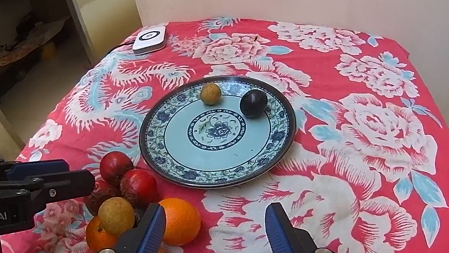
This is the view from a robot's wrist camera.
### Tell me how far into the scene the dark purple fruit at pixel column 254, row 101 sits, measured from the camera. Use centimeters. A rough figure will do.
It's roughly 22 centimeters from the lens.

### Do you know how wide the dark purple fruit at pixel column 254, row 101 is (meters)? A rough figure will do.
0.03 meters, roughly.

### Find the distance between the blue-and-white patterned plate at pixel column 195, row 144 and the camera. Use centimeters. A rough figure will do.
That's 22 centimeters.

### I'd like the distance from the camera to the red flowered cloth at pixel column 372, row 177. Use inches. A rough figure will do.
Approximately 7 inches.

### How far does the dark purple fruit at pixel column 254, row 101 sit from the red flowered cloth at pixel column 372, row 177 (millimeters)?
I'd say 129 millimeters.

